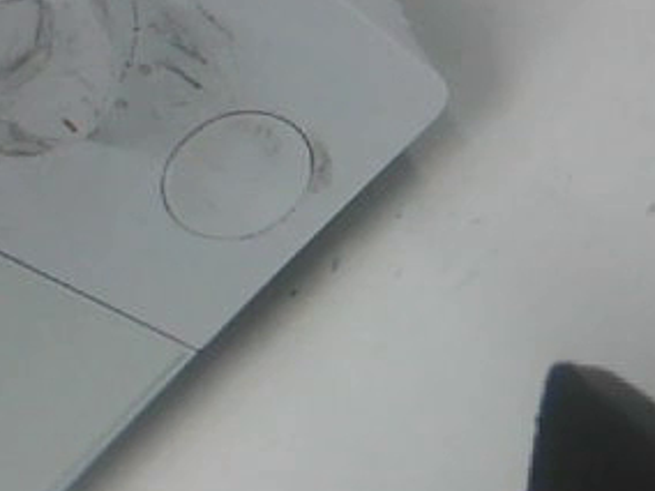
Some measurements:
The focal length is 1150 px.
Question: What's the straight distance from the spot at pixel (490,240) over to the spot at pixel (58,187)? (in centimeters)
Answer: 10

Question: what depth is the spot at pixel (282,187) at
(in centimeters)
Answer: 27

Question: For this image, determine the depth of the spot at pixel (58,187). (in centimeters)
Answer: 25

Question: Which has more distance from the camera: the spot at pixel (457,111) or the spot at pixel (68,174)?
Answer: spot at pixel (457,111)

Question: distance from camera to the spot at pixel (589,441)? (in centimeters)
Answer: 11

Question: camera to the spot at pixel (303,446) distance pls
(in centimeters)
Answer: 28

